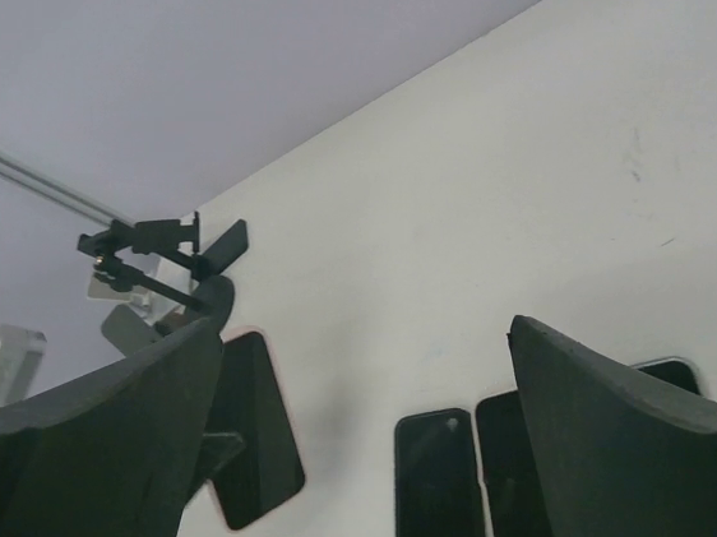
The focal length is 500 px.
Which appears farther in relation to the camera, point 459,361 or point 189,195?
point 189,195

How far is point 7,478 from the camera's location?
2.50 inches

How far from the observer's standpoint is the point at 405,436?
0.43 m

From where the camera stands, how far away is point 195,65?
26.94 inches

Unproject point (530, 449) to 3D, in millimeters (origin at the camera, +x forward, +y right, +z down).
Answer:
(355, 124, 131)

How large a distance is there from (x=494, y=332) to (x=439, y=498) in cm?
14.2

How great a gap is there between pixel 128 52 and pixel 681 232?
68.5 cm

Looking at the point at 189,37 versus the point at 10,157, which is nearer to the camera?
the point at 189,37

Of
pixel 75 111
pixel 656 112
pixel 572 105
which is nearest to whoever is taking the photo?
pixel 656 112

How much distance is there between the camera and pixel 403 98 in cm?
66.8

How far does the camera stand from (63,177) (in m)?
0.90

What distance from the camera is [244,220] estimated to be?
81.3 centimetres

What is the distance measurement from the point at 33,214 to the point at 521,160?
2.698 ft

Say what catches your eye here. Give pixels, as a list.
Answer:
- phone stand [165,258]

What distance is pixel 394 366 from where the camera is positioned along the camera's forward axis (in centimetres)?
48.1

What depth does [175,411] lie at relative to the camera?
11.6 centimetres

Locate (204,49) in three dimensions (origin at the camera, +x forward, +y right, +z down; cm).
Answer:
(66.0, -20.3, -29.0)

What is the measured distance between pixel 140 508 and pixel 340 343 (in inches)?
17.60
